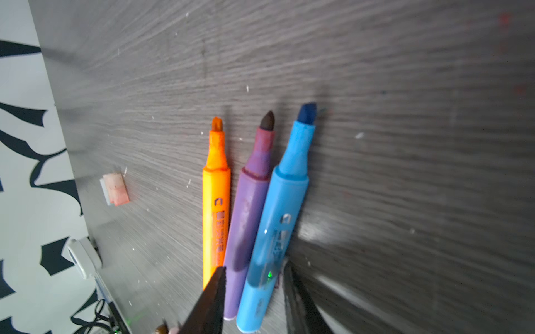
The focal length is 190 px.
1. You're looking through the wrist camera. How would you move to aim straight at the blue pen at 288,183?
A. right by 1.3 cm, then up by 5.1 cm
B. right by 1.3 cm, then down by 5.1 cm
A. right by 1.3 cm, then up by 5.1 cm
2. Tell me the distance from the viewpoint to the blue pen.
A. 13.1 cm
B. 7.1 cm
B. 7.1 cm
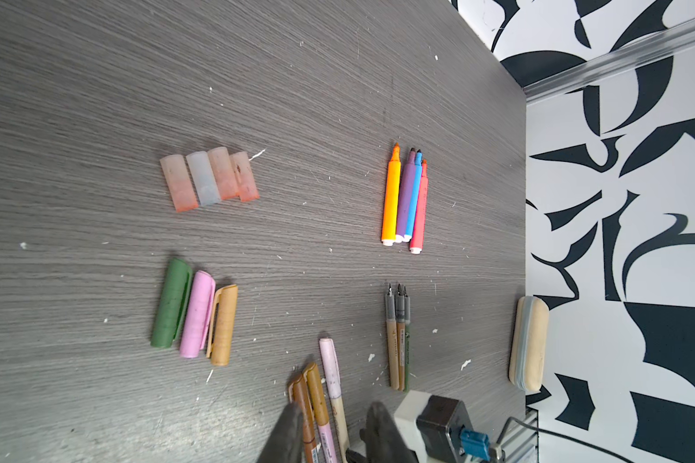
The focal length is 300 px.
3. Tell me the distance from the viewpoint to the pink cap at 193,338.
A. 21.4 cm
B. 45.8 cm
A. 21.4 cm
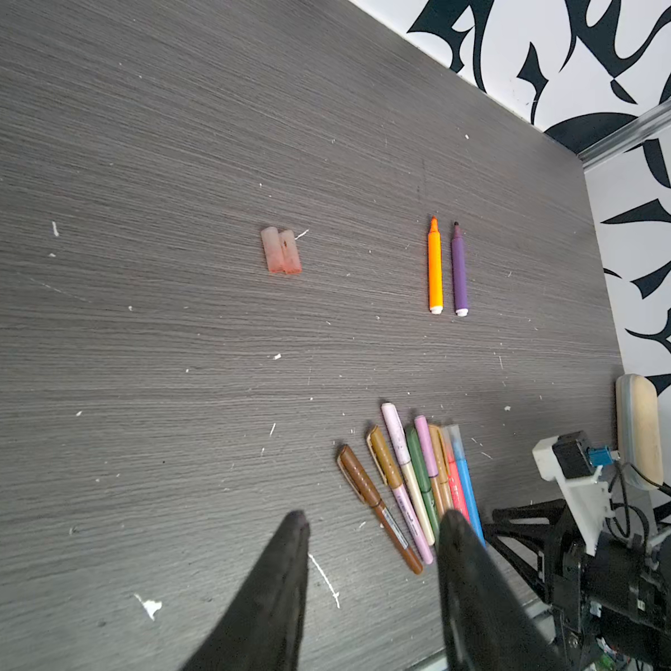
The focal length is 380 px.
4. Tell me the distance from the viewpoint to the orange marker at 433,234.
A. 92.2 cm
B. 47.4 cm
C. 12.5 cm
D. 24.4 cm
B. 47.4 cm
